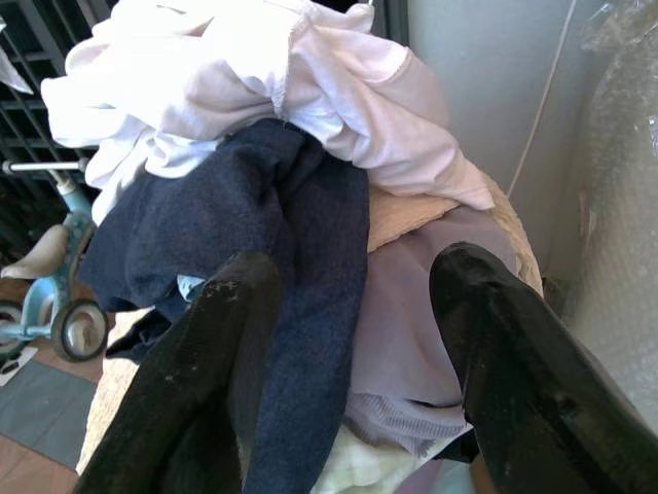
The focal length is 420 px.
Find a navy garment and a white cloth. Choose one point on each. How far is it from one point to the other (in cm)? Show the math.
Navy garment: at (270, 195), depth ≈ 19.2 cm
White cloth: at (172, 74), depth ≈ 19.6 cm
Gap across the image ≈ 7.4 cm
Depth gap = 19.6 - 19.2 = 0.4 cm
Straight-line distance = √(gap across the image² + depth gap²) = √(7.4² + 0.4²) = 7.4 cm
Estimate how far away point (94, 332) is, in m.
1.105
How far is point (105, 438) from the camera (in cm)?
5.7
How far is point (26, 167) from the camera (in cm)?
113.1
